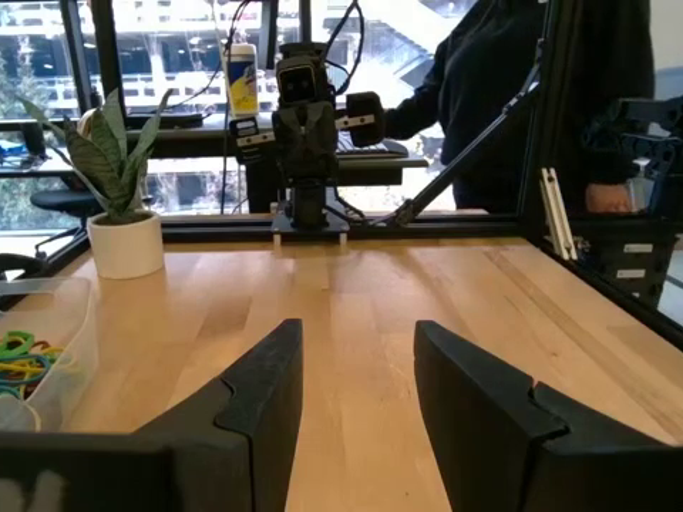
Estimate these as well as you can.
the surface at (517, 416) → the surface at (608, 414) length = 364 mm
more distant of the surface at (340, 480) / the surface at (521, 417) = The surface at (340, 480)
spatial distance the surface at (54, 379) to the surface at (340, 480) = 213 mm
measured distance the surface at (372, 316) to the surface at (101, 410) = 281 mm
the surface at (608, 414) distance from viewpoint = 366 mm
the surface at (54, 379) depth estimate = 312 mm
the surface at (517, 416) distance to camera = 65 mm
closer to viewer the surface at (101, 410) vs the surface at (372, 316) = The surface at (101, 410)
